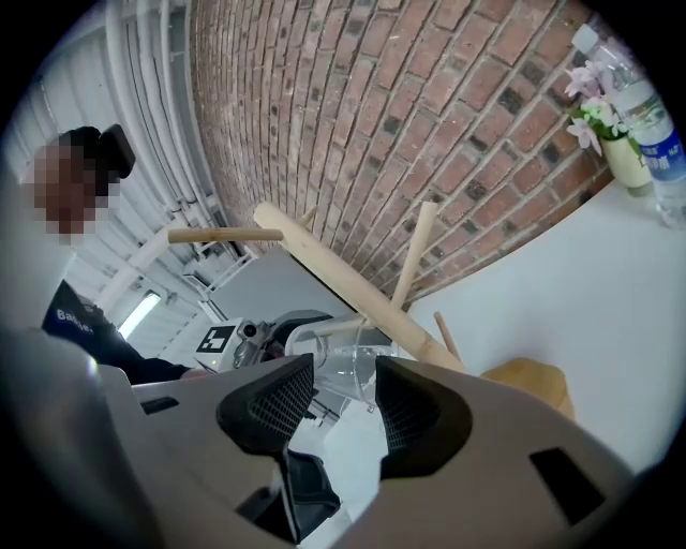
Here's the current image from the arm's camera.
Taking depth into account, what's the distance between the slanting trunk at (354, 283) and the spot at pixel (459, 328)? Tell me briefly. -> About 0.345 m, straight-line.
What's the camera depth reading for the spot at pixel (459, 328)? Tell me briefly. -> 0.309 m.
What's the distance to the slanting trunk at (354, 283) from the camera position? Tell me briefly. -> Roughly 0.105 m.
